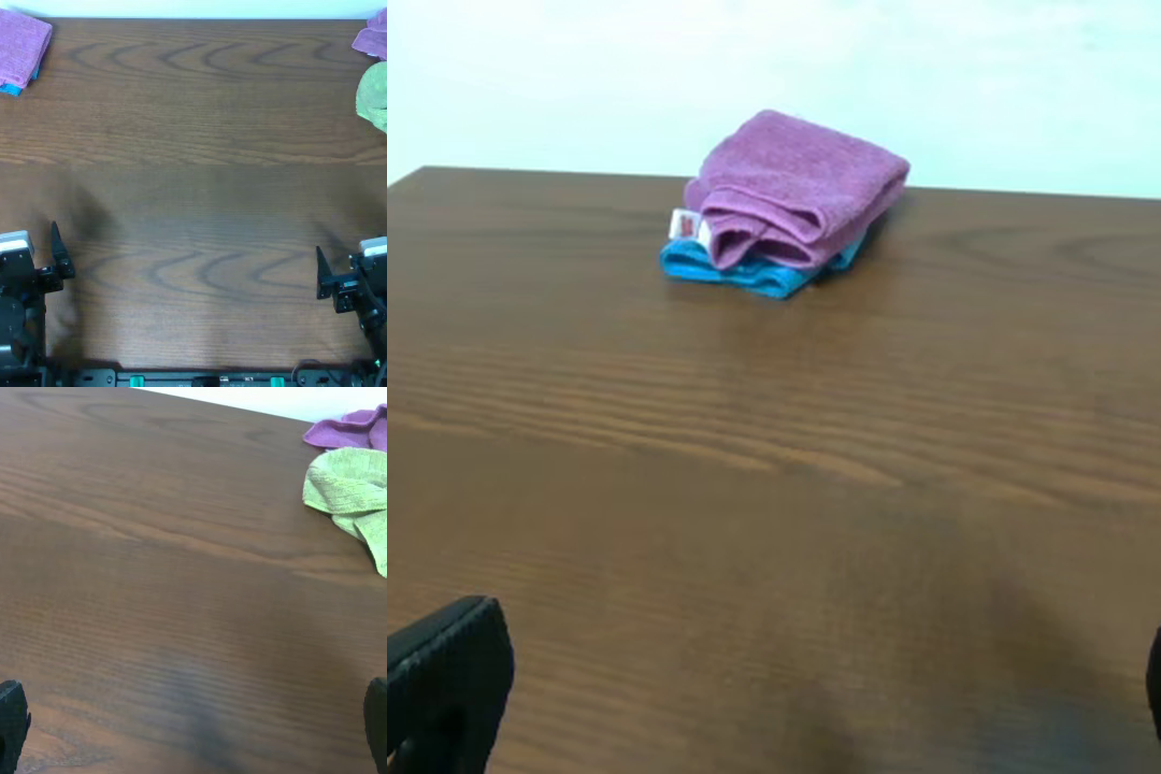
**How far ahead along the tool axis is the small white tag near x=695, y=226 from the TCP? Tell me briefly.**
It's 15.1 inches.

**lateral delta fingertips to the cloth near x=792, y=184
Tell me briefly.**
0.8 inches left, approximately.

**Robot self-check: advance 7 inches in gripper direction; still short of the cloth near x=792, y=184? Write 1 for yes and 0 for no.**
1

